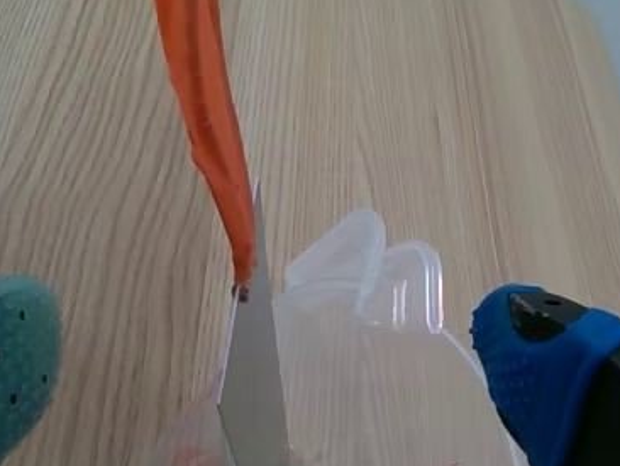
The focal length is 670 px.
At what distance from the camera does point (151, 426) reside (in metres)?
0.222

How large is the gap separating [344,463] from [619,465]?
0.590 ft

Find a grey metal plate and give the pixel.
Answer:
(256, 397)

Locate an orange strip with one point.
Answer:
(210, 90)

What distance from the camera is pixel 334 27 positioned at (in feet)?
1.335

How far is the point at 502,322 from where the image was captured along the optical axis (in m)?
0.114

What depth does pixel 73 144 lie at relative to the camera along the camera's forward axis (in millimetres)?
264

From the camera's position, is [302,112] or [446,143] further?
[446,143]

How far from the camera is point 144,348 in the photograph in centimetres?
23.5

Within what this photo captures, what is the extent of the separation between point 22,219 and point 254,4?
0.197 m

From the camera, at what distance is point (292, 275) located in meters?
0.280

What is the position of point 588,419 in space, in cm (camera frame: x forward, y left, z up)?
(9.2, -4.0, -2.7)

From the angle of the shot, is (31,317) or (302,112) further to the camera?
(302,112)

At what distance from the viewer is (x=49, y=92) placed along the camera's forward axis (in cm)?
27.2

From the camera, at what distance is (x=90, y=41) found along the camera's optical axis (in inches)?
11.71

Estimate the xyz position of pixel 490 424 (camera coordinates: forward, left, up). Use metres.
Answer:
(0.186, -0.052, -0.055)

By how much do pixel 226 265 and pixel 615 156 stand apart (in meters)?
0.402

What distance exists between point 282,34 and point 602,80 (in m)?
0.374

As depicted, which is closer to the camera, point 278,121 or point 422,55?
point 278,121
